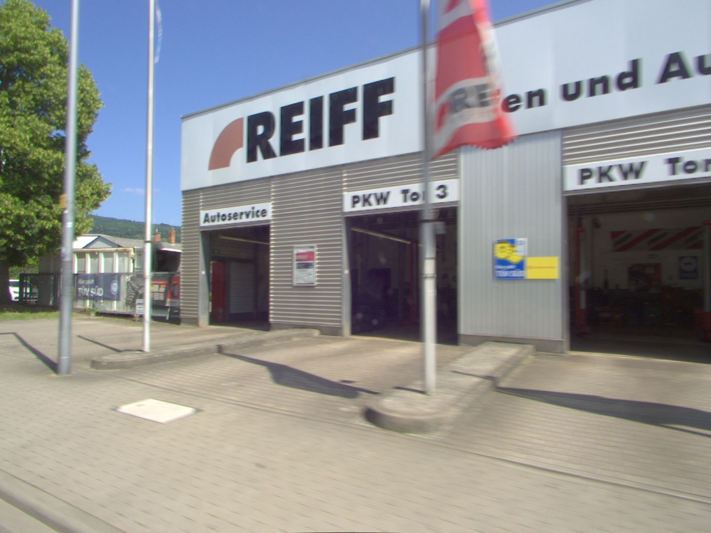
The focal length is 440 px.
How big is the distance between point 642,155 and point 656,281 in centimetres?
950

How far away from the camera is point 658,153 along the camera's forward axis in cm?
796

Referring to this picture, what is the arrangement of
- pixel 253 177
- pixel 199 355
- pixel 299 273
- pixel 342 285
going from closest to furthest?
pixel 199 355 → pixel 342 285 → pixel 299 273 → pixel 253 177

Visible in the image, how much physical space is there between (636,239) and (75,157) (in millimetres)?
17095

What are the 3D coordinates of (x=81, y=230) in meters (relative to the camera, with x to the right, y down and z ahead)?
(-10.50, -1.33, 16.47)

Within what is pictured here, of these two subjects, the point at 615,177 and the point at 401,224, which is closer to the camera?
the point at 615,177

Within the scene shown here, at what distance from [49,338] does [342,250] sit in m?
7.50

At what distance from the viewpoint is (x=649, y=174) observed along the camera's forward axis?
7981 millimetres

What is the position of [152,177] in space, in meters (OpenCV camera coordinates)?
(-3.59, -1.50, 7.65)

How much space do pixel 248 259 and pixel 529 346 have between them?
442 inches

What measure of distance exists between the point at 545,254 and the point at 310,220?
19.3 ft

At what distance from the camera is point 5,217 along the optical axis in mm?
16165

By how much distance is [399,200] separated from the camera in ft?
34.2

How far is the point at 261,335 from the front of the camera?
10.4 m

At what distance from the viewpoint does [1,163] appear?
54.5 ft

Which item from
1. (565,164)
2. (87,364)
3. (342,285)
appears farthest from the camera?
(342,285)

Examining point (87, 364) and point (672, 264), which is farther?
point (672, 264)

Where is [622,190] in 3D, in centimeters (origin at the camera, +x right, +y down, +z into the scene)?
(487, -133, 811)

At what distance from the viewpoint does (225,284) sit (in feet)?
51.8

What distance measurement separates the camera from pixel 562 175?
8.72m

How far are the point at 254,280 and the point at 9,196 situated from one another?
334 inches

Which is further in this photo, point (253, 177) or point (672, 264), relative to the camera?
point (672, 264)

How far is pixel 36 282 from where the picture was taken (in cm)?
2001
